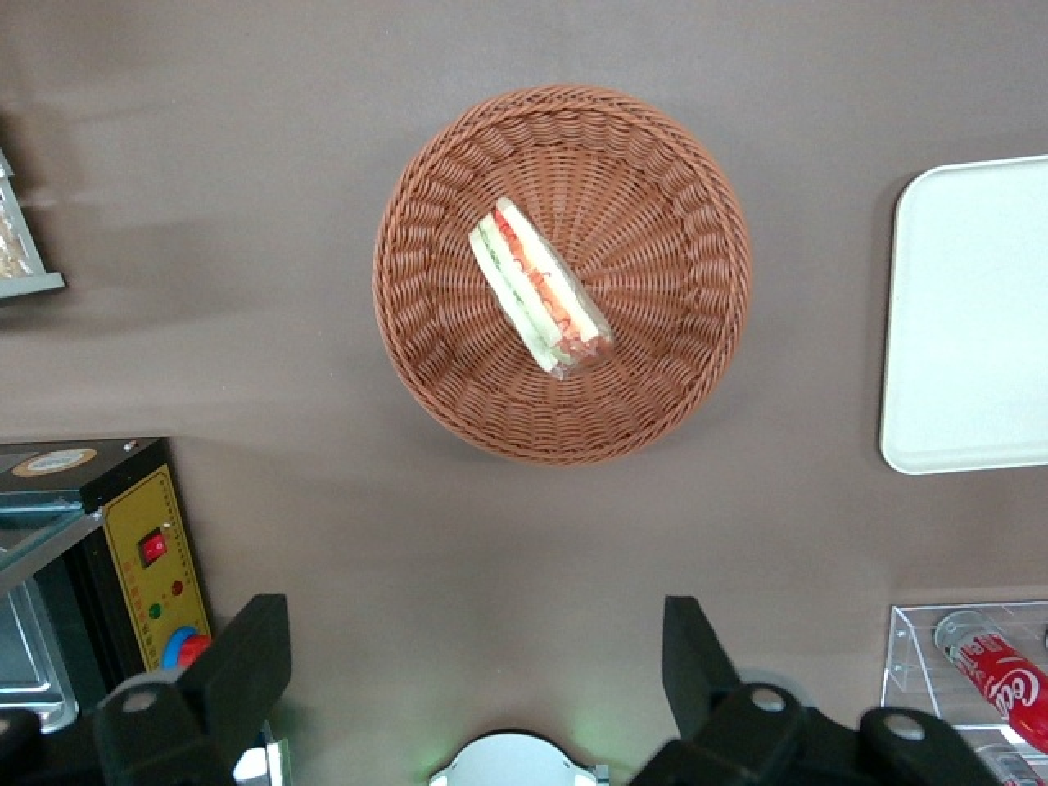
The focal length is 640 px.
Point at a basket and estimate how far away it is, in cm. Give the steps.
Pixel: (672, 182)
Edge pixels: (561, 85), (561, 464)
Size in the image = 464 - 85 = 379 px
Real size ≈ 29.0 cm
Depth = focal length × real size / size in the image = 640 × 29.0 / 379 = 49.0 cm
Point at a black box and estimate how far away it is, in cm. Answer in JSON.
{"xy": [138, 555], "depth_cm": 54.7}
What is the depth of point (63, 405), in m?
0.600
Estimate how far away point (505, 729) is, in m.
0.693
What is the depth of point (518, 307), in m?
0.455
